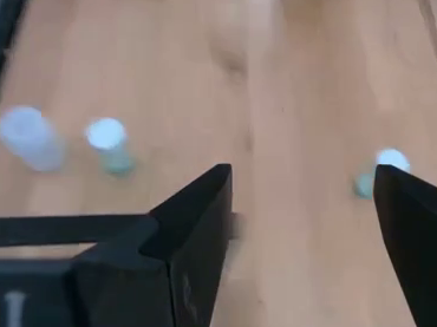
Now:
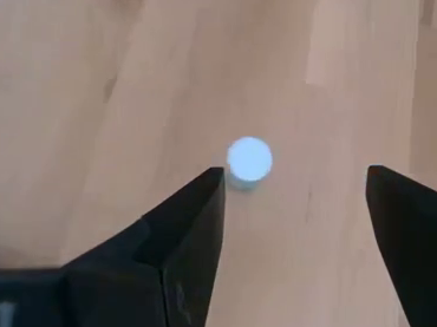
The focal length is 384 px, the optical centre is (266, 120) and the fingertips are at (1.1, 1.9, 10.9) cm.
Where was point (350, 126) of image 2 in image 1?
[421, 137]
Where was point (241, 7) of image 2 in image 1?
[317, 68]
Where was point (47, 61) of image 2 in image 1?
[195, 132]
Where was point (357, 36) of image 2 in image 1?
[400, 73]
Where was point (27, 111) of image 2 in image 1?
[196, 171]
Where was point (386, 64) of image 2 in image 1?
[427, 89]
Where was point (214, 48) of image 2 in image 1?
[310, 100]
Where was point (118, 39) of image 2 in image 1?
[240, 106]
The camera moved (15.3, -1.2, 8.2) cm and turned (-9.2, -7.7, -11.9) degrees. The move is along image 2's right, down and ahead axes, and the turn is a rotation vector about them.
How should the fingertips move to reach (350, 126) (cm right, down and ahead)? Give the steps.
In image 1: (421, 137)
Lens distortion: small
Corrected for the turn = (421, 137) rotated by (9.2, 7.7, 11.9) degrees = (483, 114)
Disparity in x = 483 - 350 = 133 px
Pixels from centre = 483 - 266 = 217 px
Depth = (focal length × move right - pixels from centre × move ahead) / disparity = (384 × 15.3 - 217 × 8.2) / 133 = (5875.2 - 1779.4) / 133 = 4095.8 / 133 = 30.8 cm
Right of the camera = (x - centre x) × depth / focal length = (350 - 266) × 30.8 / 384 = 6.7 cm
Down from the camera = (y - centre y) × depth / focal length = (126 - 120) × 30.8 / 384 = 0.5 cm
Offset = (right, down, depth) - fingertips = (6.7, 0.5, 30.8) - (1.1, 1.9, 10.9) = (5.6, -1.4, 19.9) cm
Between the fingers? no
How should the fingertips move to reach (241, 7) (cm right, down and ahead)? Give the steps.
In image 1: (317, 68)
Lens distortion: small
Corrected for the turn = (317, 68) rotated by (9.2, 7.7, 11.9) degrees = (390, 19)
Disparity in x = 390 - 241 = 149 px
Pixels from centre = 390 - 266 = 124 px
Depth = (focal length × move right - pixels from centre × move ahead) / disparity = (384 × 15.3 - 124 × 8.2) / 149 = (5875.2 - 1016.8) / 149 = 4858.4 / 149 = 32.6 cm
Right of the camera = (x - centre x) × depth / focal length = (241 - 266) × 32.6 / 384 = -2.1 cm
Down from the camera = (y - centre y) × depth / focal length = (7 - 120) × 32.6 / 384 = -9.6 cm
Offset = (right, down, depth) - fingertips = (-2.1, -9.6, 32.6) - (1.1, 1.9, 10.9) = (-3.2, -11.5, 21.7) cm
Between the fingers? no
